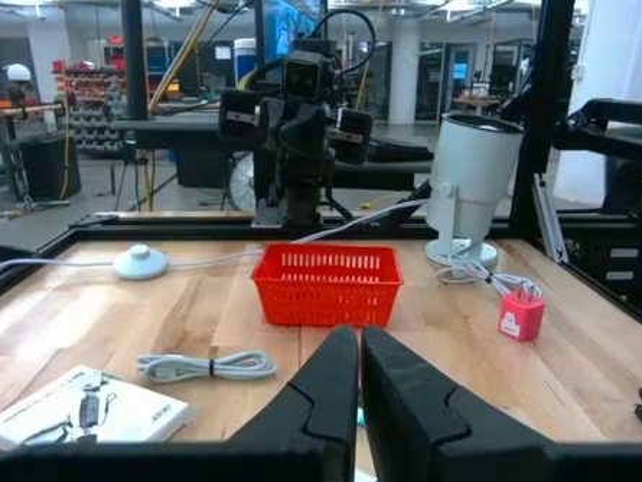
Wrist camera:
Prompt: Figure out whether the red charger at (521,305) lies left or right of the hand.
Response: right

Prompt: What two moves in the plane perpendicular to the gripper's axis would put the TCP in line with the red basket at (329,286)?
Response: right by 0.1 in / down by 5.3 in

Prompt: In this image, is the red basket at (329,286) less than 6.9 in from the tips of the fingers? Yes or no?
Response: no

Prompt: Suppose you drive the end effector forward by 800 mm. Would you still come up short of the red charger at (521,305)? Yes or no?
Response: no

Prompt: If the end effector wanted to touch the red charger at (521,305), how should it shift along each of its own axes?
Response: right by 7.9 in / down by 5.8 in / forward by 13.4 in

